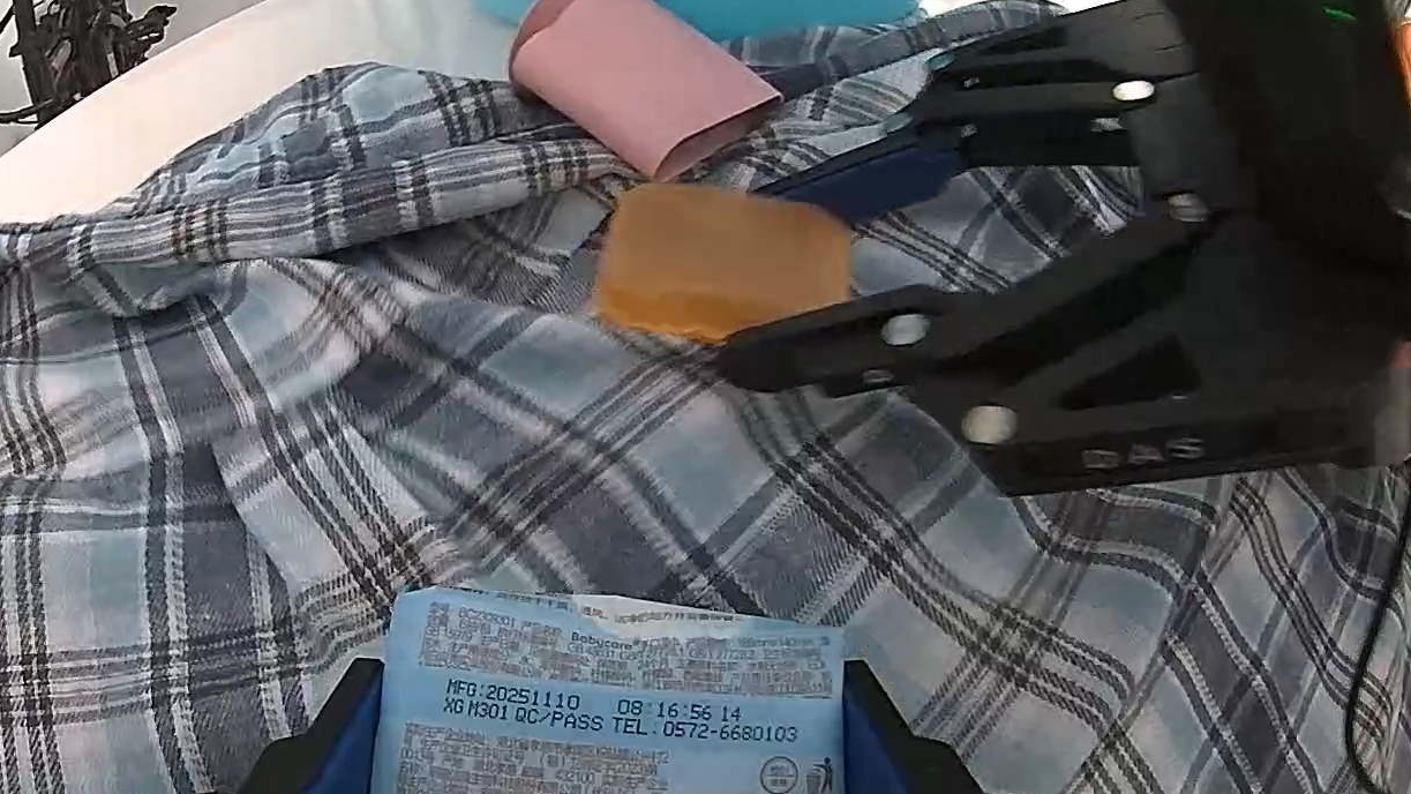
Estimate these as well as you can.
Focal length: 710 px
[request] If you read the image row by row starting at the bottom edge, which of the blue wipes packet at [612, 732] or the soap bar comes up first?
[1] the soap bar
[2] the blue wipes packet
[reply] [2]
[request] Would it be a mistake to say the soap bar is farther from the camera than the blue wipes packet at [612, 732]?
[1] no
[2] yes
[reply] [1]
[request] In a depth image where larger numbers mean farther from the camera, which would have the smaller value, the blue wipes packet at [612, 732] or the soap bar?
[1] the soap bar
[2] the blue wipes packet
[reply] [2]
